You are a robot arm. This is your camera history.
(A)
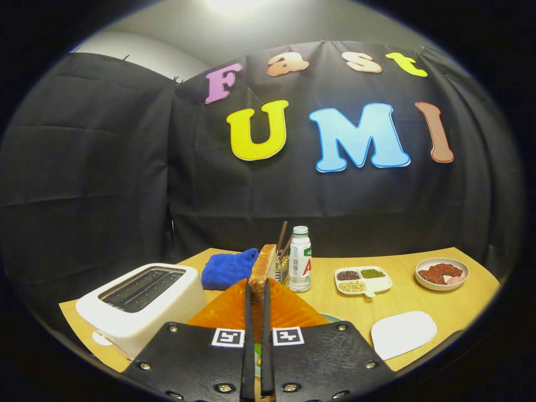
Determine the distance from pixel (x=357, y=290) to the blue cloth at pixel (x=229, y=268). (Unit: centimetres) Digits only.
36.2
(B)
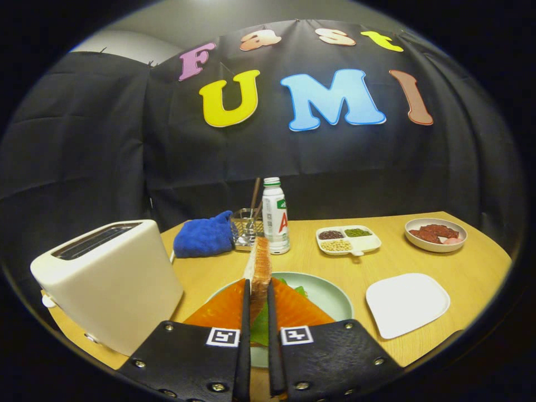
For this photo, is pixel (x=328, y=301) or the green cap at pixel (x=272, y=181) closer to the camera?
pixel (x=328, y=301)
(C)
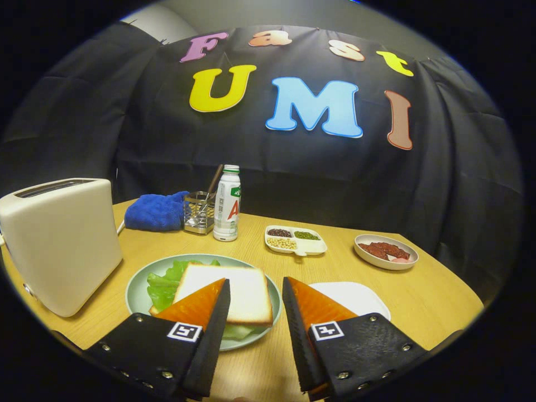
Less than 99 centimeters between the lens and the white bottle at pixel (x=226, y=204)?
yes
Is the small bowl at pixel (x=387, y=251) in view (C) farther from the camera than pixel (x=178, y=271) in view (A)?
yes
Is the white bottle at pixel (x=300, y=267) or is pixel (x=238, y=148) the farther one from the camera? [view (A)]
pixel (x=238, y=148)
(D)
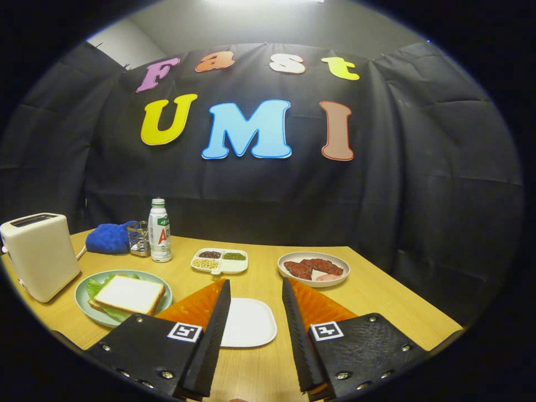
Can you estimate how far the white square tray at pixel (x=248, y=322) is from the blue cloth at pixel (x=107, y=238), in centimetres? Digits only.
50.7
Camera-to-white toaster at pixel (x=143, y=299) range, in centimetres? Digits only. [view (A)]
15.9
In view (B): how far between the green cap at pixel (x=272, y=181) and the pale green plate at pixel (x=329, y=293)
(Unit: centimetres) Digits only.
28.7
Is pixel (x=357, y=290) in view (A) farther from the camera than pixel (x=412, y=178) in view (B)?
no
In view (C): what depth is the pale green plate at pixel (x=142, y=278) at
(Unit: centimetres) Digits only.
18.3
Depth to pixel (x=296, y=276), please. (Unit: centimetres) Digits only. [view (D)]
41.3
